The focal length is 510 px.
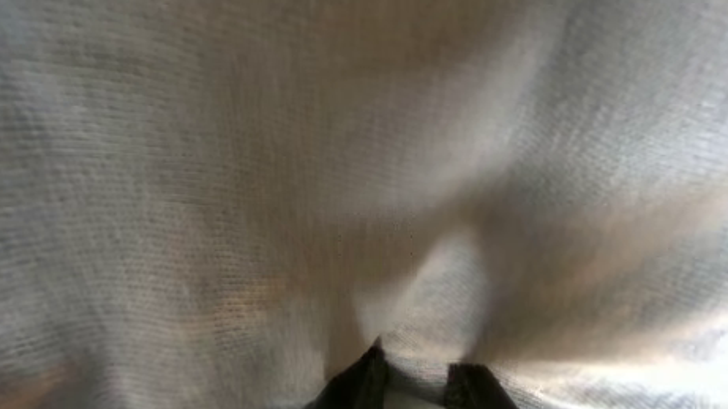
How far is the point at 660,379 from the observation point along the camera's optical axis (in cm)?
8.8

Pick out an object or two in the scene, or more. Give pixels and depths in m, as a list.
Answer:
- cloth (417,142): 0.066 m

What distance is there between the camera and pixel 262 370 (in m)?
0.092

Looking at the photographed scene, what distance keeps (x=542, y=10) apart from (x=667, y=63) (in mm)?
17

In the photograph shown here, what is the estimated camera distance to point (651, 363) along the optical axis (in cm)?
8.6

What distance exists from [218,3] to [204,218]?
0.101ft

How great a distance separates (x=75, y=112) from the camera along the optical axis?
6.6 centimetres

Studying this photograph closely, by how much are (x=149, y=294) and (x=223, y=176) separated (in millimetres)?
25

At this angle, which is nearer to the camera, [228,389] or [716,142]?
[716,142]

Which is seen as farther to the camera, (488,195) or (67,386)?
(67,386)

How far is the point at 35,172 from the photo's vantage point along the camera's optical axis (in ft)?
0.230

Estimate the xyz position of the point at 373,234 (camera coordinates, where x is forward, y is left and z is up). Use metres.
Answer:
(0.075, -0.002, -0.004)

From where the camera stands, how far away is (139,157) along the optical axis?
0.070 metres

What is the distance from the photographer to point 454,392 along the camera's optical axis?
90mm

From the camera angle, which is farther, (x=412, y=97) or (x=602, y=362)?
(x=602, y=362)

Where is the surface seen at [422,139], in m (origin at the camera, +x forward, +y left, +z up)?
(0.066, -0.008, 0.008)

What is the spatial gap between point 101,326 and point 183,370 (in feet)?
0.051

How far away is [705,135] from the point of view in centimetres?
6.1
